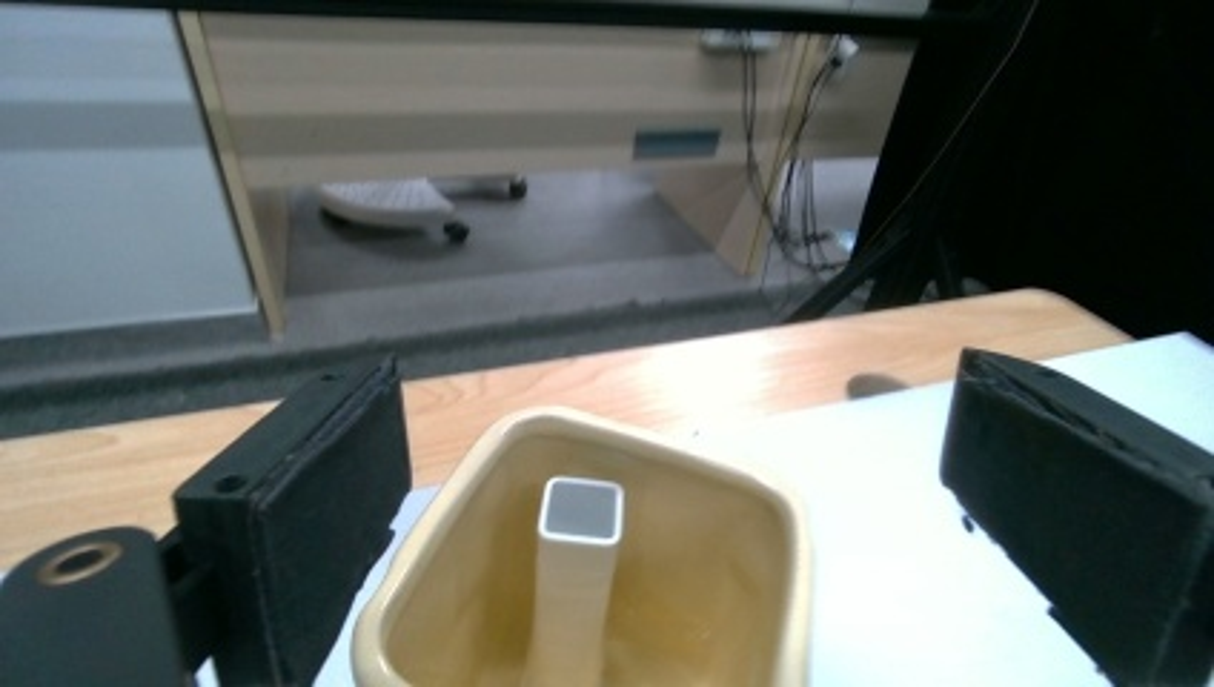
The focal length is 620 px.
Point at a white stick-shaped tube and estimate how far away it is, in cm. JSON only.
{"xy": [582, 502], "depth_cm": 15.9}
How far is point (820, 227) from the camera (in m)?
1.875
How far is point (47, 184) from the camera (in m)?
1.021
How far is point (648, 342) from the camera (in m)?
1.442
